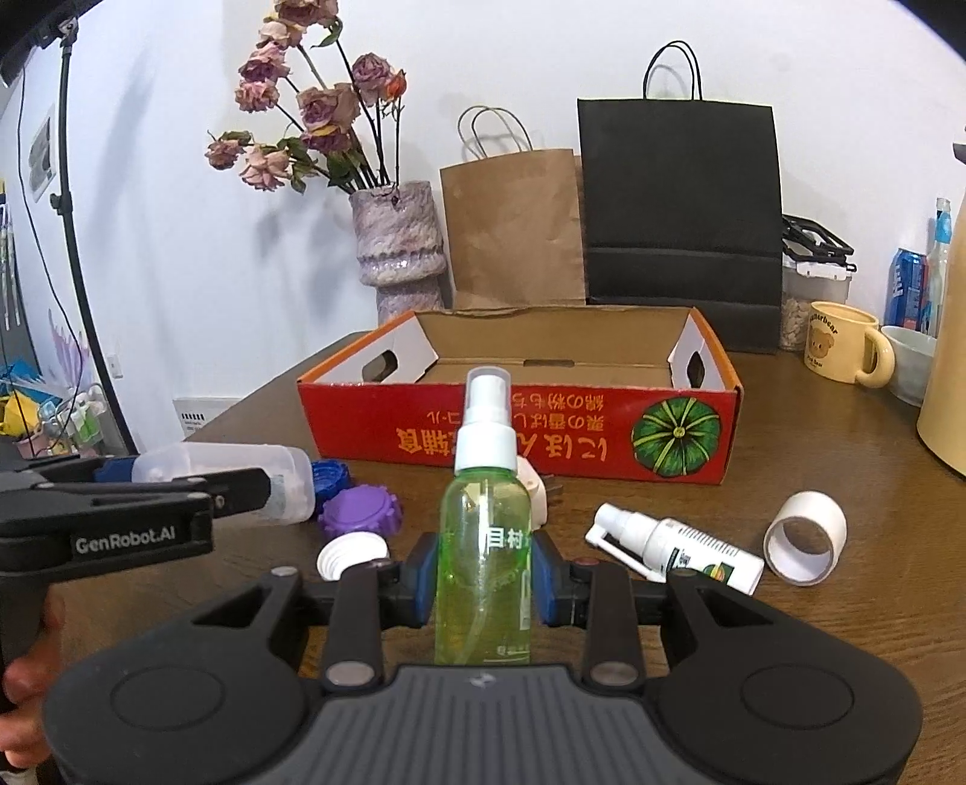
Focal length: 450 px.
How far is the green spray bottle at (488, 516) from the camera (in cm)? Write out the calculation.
Actual size ≈ 2.8 cm
Opposite edges: (441, 516), (530, 516)
Size in the image = 530 − 441 = 89 px
Depth = focal length × actual size / size in the image = 450 × 2.8 / 89 = 14.2 cm
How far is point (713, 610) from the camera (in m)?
0.078
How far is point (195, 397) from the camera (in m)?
1.089
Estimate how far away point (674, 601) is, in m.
0.079
